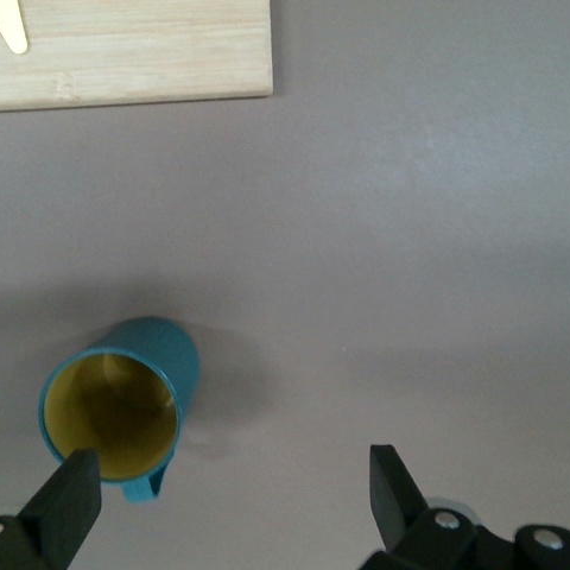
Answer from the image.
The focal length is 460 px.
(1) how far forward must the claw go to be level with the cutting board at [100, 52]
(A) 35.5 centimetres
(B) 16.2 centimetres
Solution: (B) 16.2 centimetres
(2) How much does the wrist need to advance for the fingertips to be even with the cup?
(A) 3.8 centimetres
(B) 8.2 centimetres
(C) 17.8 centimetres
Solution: (C) 17.8 centimetres
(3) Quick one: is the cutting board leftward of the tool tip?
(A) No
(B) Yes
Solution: (B) Yes
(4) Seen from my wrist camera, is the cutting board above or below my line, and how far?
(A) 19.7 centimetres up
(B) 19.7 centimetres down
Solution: (A) 19.7 centimetres up
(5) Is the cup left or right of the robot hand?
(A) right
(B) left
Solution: (B) left
